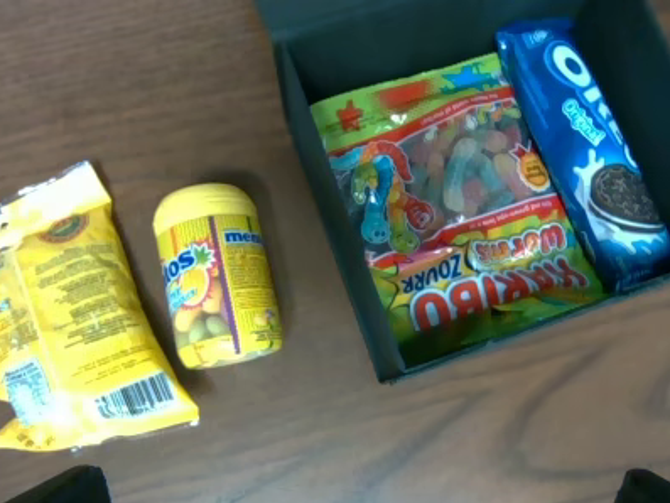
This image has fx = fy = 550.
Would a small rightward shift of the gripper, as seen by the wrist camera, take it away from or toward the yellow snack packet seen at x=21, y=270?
Away from
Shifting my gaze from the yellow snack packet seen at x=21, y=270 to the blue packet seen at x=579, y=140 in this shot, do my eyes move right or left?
Right
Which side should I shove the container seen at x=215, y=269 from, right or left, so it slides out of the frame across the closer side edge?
Right
